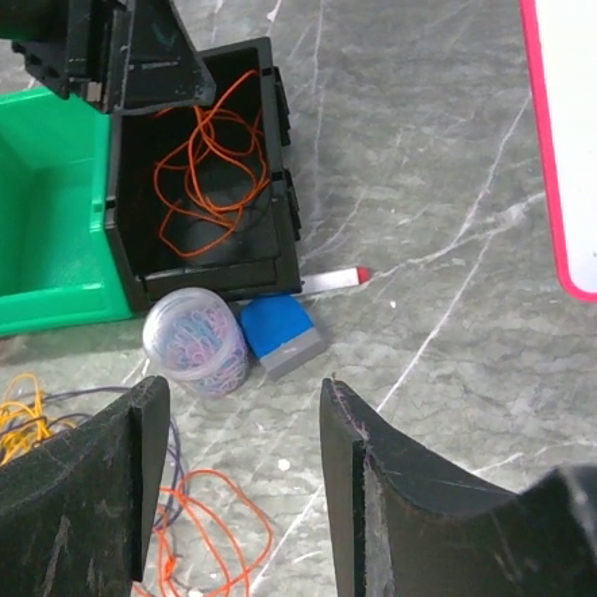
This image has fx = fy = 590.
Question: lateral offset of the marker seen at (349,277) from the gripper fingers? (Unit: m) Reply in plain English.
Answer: The side offset from the fingertips to the marker seen at (349,277) works out to 0.063 metres right.

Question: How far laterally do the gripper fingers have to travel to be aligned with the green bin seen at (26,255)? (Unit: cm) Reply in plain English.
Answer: With respect to the gripper tips, the lateral displacement of the green bin seen at (26,255) is 19.3 centimetres left.

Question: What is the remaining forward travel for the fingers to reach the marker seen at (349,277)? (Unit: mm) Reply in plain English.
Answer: For the fingertips to be even with the marker seen at (349,277), the arm must advance 204 millimetres.

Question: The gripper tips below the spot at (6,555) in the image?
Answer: No.

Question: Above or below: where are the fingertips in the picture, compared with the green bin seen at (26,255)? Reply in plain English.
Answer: The fingertips appear below the green bin seen at (26,255) in the picture.

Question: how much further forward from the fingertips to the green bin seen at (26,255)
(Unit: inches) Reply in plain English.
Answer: Along where the gripper points, the separation between its tips and the green bin seen at (26,255) is 10.6 inches.

